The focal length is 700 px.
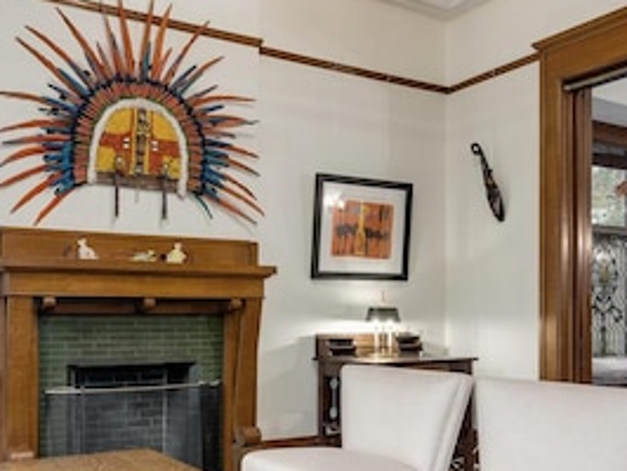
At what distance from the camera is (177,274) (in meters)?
3.49

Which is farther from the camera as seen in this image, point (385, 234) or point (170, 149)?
point (385, 234)

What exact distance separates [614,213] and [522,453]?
5.84 m

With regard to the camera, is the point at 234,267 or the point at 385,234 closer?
the point at 234,267

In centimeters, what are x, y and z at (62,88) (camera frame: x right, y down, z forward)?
(-128, -74, 349)

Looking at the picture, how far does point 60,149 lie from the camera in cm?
345

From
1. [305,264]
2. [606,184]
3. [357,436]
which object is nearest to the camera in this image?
[357,436]

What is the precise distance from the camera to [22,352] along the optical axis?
3.06 metres

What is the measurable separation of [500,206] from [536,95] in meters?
0.70

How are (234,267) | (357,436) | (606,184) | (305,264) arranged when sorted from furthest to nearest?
(606,184) > (305,264) > (234,267) > (357,436)

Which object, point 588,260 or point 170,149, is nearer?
point 170,149

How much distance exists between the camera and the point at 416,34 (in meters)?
5.21

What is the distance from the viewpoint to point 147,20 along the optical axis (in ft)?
12.5

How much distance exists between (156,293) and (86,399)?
65 centimetres

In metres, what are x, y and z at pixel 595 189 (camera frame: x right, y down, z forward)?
(2.74, -0.40, 7.58)

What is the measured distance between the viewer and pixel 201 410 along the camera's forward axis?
371cm

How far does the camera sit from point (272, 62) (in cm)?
444

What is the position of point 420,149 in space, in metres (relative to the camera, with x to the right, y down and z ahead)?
(0.70, -0.57, 5.14)

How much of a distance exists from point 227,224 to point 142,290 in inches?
31.3

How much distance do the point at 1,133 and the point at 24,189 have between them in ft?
0.93

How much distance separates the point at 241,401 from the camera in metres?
3.73

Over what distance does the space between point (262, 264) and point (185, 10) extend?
148 centimetres

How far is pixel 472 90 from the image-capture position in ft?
17.0
